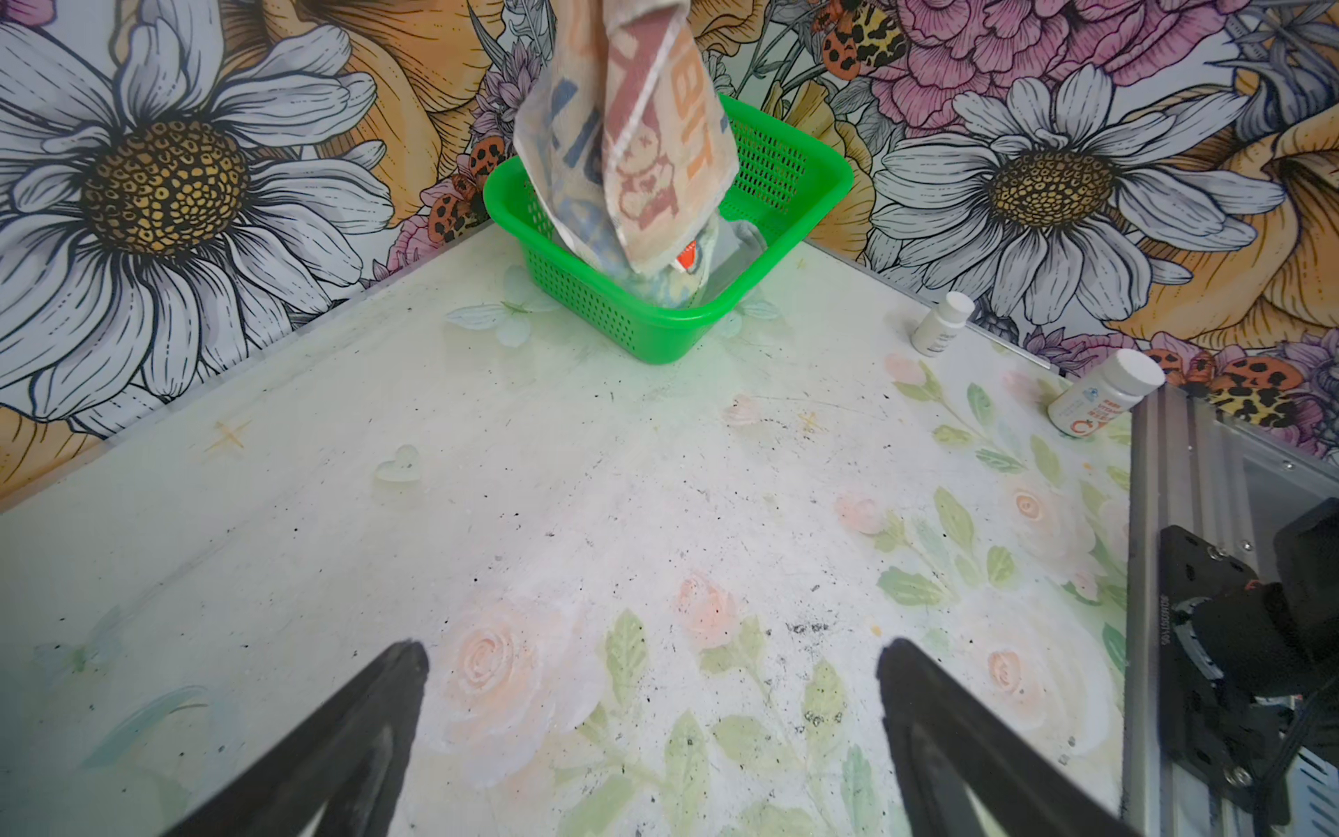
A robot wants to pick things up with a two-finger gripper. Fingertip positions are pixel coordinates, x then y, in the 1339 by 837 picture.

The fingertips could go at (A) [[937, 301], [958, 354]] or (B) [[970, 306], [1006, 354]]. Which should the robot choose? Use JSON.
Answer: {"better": "A", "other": "misses"}

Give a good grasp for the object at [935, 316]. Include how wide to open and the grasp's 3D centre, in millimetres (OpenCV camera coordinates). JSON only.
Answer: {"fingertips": [[918, 310], [964, 340]], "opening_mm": 55, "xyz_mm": [310, -78, 504]}

